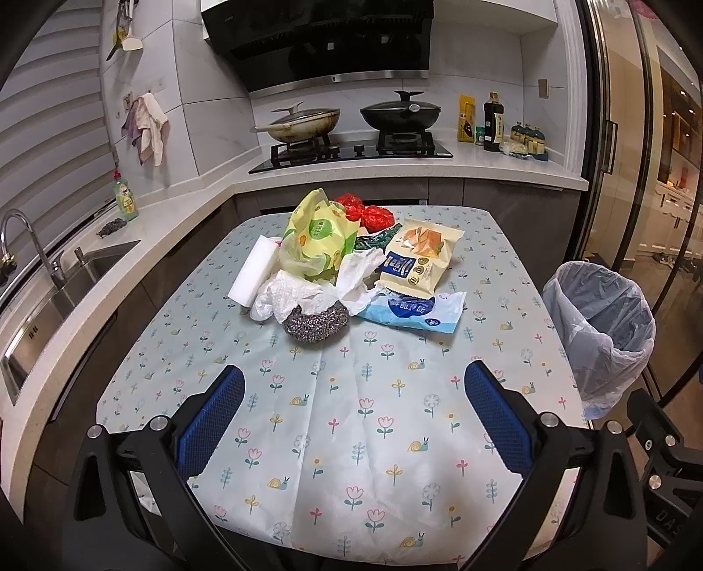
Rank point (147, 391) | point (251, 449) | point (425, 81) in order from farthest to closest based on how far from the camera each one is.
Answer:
point (425, 81) → point (147, 391) → point (251, 449)

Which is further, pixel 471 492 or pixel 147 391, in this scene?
pixel 147 391

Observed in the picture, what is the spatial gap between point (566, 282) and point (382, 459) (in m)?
0.483

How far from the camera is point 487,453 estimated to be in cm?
19.8

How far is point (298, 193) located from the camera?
0.871 meters

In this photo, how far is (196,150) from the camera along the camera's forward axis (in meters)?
0.800

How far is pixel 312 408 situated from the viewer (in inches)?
10.50

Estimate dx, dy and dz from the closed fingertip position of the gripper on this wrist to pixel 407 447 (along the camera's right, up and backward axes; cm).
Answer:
(5.3, -11.9, -8.9)

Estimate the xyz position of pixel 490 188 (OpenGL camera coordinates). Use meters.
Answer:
(0.458, 0.323, -0.778)

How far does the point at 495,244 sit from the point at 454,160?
0.465m

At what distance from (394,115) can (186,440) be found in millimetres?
1021

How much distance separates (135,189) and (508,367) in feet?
4.646

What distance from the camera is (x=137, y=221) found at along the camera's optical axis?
0.758m

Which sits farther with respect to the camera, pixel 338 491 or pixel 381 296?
pixel 381 296

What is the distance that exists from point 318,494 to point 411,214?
23.01 inches

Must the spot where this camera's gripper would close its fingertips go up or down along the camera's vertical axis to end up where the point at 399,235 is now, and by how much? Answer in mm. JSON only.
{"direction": "up", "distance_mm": 114}

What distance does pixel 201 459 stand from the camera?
0.066 metres

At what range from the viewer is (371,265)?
384 mm

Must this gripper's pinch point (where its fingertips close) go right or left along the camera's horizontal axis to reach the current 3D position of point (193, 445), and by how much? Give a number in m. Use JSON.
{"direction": "left", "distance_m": 0.050}

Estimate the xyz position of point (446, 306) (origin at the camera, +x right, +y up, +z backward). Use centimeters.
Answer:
(12.1, -2.8, -33.4)

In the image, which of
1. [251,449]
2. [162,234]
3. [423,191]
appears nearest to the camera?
[251,449]

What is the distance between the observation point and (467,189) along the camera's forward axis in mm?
795

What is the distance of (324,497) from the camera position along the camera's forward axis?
0.614 ft

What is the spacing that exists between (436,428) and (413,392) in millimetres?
49

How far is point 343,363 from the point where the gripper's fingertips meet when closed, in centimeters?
19.0

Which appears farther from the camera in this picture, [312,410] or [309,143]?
[309,143]

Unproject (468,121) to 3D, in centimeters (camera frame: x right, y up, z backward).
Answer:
(56.4, 79.8, -105.4)
